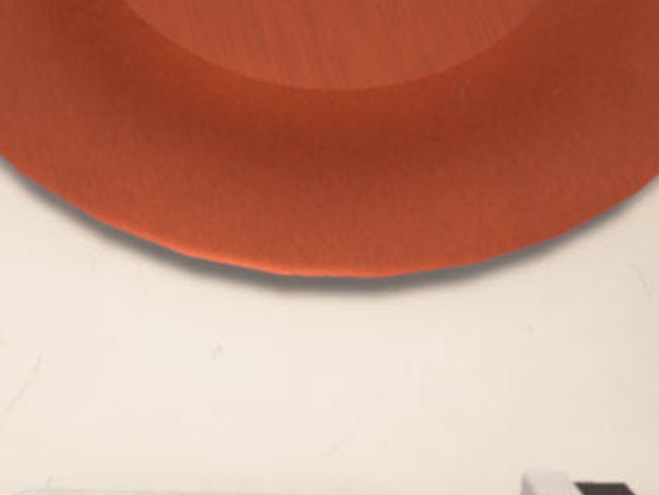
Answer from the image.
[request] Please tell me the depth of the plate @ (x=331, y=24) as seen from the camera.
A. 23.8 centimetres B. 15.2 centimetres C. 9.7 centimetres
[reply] A
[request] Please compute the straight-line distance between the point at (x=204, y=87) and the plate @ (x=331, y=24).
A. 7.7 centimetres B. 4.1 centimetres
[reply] B
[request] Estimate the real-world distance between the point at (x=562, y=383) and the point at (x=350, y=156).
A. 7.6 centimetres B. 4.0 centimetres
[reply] A
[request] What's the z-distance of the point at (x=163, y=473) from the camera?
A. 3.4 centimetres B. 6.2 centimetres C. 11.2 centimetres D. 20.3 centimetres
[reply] D
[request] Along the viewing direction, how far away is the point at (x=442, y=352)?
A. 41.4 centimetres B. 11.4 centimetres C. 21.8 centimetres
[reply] C
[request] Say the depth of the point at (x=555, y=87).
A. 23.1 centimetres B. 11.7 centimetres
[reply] A
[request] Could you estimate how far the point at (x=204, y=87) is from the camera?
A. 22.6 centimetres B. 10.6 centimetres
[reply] A
